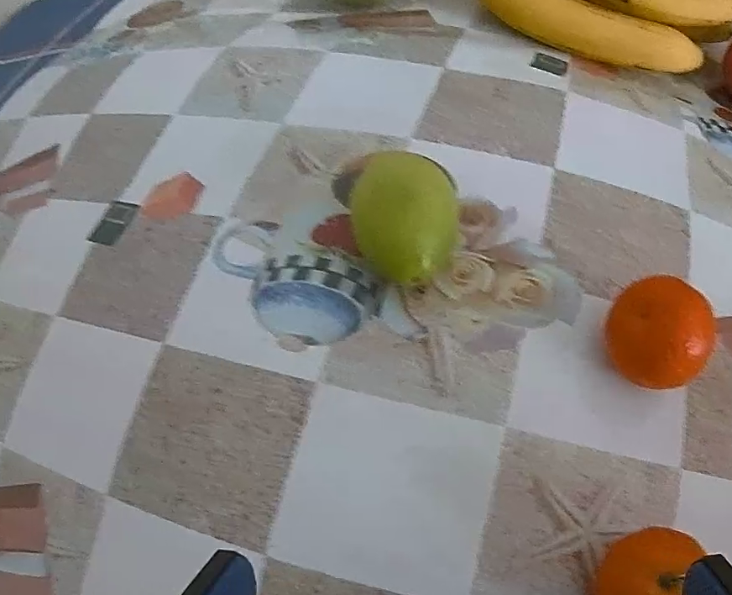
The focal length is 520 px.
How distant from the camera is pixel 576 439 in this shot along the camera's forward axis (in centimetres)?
15.9

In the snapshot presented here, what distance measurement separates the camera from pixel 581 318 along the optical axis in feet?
0.597

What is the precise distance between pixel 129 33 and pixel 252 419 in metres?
0.336

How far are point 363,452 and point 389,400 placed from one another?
2.0 centimetres

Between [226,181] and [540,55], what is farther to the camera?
[540,55]

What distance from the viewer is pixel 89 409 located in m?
0.181

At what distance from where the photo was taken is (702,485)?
0.144 metres

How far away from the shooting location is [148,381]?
18.5cm

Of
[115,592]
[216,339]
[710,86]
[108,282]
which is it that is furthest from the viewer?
[710,86]

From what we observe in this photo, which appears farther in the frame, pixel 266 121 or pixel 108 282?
pixel 266 121

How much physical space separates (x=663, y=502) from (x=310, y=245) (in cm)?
16.5

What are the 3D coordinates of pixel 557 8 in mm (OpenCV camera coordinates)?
(100, -176, 256)

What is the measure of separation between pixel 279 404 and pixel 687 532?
150 mm

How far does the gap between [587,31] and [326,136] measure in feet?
0.532

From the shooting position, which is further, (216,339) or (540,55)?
(540,55)

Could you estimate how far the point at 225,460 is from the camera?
6.56 inches

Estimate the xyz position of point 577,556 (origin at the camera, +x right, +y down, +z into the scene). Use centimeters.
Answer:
(6.6, 8.1, 13.8)

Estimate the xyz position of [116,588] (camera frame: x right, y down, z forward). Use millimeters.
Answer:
(-93, 94, 145)

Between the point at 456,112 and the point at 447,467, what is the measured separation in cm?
17.0

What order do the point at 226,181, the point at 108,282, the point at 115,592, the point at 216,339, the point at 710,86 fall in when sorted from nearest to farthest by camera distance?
1. the point at 115,592
2. the point at 216,339
3. the point at 108,282
4. the point at 226,181
5. the point at 710,86

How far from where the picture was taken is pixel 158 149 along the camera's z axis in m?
0.250

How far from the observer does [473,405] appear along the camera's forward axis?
0.169 m

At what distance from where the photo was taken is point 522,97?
246mm
